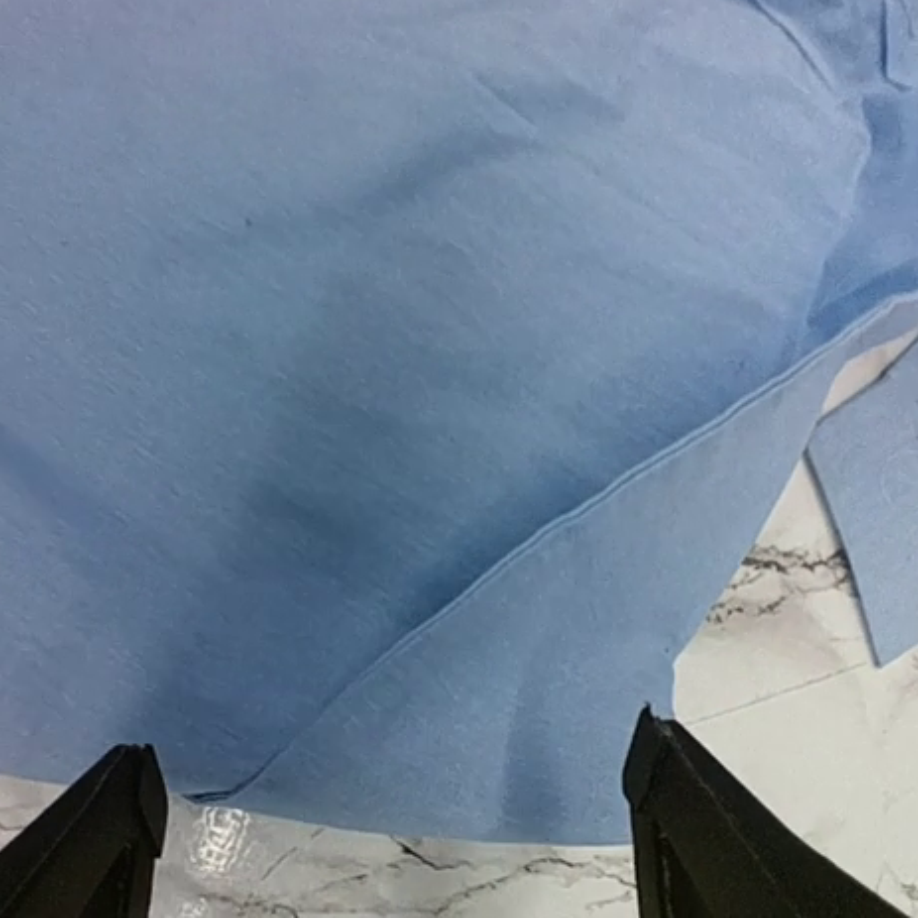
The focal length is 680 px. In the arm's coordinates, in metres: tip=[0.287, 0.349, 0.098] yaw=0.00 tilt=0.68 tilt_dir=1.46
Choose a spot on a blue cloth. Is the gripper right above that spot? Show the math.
Blue cloth: at (296, 373)
Where the gripper would land: (352, 697)
Error right in the image: about -0.015 m
Error up in the image: about 0.090 m
Image right, in the arm's axes = (cos(yaw), sin(yaw)) = (cos(0.00), sin(0.00)) = (1.000, 0.000)
Image up, in the arm's axes = (-sin(yaw), cos(yaw)) = (0.000, 1.000)
Move = error right * image right + error up * image up = -0.015 * (1.000, 0.000) + 0.090 * (0.000, 1.000) = (-0.015, 0.090) m
Goal = tip + move = (0.287, 0.349) + (-0.015, 0.090) = (0.272, 0.439) m
Length of the move = sqrt((-0.015)^2 + 0.090^2) = 0.091 m
Lined up (within 0.02 m)? 0.091 >= 0.02, so no
